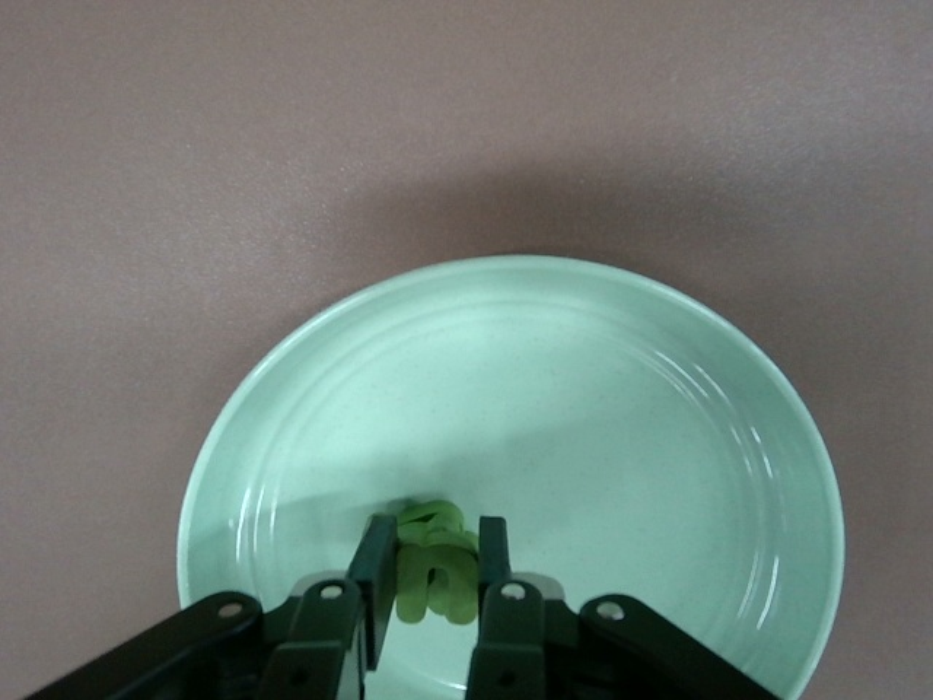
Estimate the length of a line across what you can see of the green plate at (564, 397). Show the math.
Real size ≈ 17.7 cm
Edge pixels: (224, 408), (838, 502)
Apparent size = √((838 − 224)² + (502 − 408)²) = 621 px
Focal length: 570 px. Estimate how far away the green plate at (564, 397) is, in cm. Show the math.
Depth = focal length × real size / apparent size = 570 × 17.7 / 621 = 16.2 cm
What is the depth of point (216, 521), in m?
0.170
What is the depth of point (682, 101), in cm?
16.5
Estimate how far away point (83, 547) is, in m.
0.192
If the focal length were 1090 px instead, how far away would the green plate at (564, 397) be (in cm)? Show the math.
Depth = focal length × real size / apparent size = 1090 × 17.7 / 621 = 31.1 cm
